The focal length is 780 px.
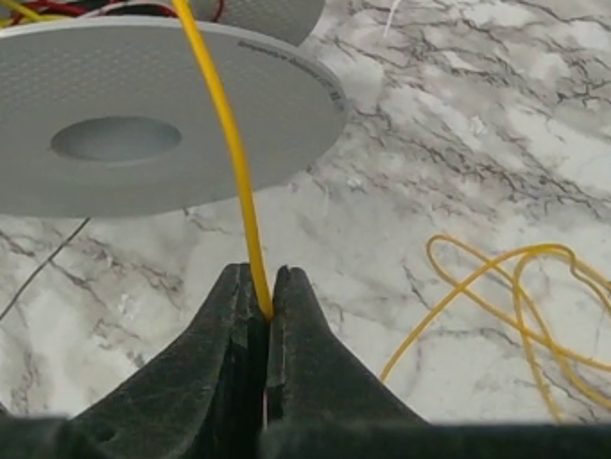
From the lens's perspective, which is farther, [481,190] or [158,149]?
[481,190]

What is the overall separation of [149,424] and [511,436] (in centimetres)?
5.0

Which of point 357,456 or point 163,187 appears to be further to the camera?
point 163,187

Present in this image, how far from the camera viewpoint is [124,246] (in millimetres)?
432

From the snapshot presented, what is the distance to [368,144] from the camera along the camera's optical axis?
40.5cm

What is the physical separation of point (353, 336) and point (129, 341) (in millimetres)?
123

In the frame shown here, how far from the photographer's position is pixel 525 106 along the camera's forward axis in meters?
0.39

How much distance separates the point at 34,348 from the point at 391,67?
0.25 meters

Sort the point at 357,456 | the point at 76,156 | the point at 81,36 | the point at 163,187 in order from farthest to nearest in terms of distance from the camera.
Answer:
1. the point at 163,187
2. the point at 76,156
3. the point at 81,36
4. the point at 357,456

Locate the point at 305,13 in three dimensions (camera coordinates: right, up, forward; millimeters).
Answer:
(0, 94, 332)

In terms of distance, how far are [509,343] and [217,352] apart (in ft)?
0.95

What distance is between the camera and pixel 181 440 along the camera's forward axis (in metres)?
0.07

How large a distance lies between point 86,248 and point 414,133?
0.19 meters

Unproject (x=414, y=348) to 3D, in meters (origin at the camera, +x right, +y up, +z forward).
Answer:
(0.052, -0.056, 0.376)

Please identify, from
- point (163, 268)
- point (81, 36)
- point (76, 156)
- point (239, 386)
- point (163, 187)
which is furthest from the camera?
point (163, 268)

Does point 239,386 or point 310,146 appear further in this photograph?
point 310,146

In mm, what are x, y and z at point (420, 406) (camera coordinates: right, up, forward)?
(54, -82, 370)

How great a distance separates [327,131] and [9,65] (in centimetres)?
12.3

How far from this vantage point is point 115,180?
33.5 centimetres

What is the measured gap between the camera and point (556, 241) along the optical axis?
36.8 centimetres

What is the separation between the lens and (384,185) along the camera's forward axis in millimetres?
398

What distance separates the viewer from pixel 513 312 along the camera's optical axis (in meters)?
0.37

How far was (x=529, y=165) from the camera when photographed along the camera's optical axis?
0.38 m
